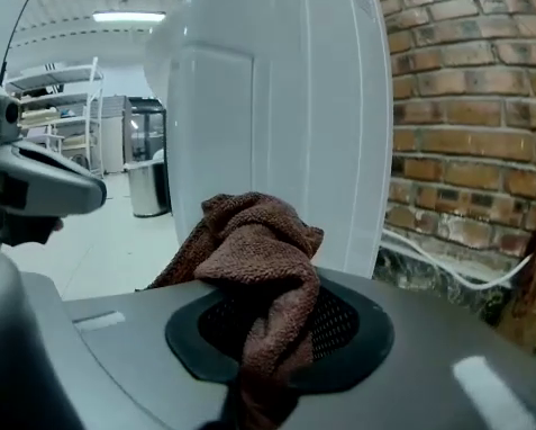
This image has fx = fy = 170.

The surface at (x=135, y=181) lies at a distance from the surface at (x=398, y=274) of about 46.8 in.
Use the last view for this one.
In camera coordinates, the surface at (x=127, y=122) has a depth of 120.9 in.
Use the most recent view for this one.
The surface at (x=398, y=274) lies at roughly 13.7 in from the camera.
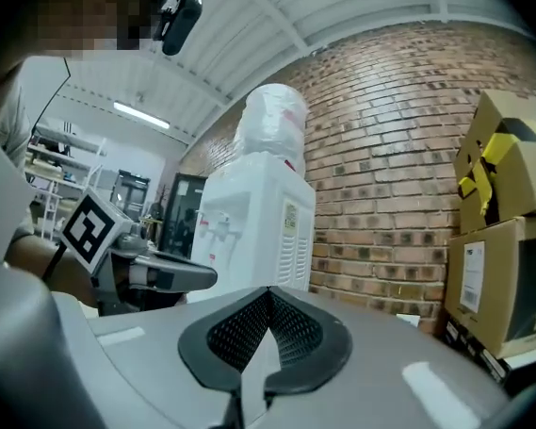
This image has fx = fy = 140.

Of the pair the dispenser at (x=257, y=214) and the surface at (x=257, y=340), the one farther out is the dispenser at (x=257, y=214).
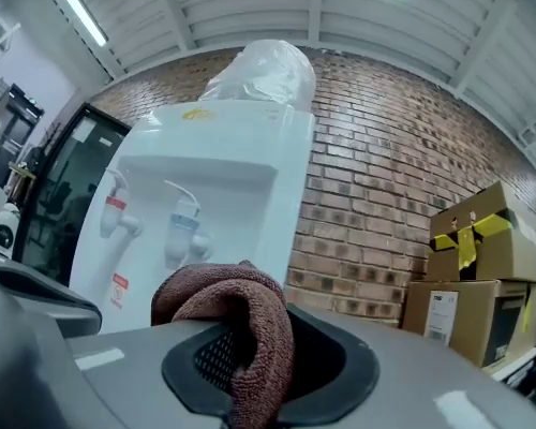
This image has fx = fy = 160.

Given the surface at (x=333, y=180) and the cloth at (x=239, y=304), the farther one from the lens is the surface at (x=333, y=180).
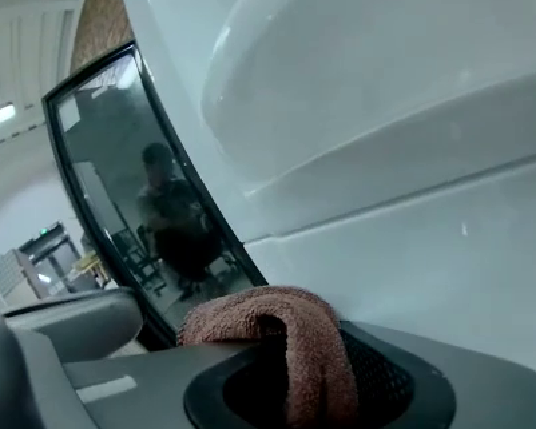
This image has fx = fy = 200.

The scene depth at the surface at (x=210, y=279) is 23.4 in.
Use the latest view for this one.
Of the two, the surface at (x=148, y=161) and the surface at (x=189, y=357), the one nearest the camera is the surface at (x=189, y=357).
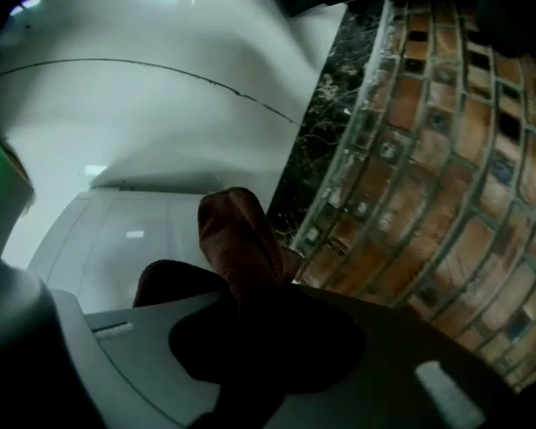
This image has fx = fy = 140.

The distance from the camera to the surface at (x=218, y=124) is 8.4 in.
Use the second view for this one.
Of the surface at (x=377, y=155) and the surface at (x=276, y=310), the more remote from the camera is the surface at (x=377, y=155).
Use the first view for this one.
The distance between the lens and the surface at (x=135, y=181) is 31.8 in.
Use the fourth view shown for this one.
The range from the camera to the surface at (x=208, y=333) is 3.5 in.
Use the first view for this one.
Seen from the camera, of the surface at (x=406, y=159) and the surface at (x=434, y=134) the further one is the surface at (x=406, y=159).
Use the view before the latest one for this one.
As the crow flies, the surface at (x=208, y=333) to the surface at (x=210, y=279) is 21.3 in.
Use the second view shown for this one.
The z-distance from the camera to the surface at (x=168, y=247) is 33.9 in.
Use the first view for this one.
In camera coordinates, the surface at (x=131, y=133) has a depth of 130.8 in.
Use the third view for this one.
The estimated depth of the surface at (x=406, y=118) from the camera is 27.4 in.
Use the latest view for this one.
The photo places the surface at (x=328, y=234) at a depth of 10.8 in.
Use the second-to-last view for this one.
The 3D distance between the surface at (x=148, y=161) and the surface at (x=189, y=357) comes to 23.6 in.
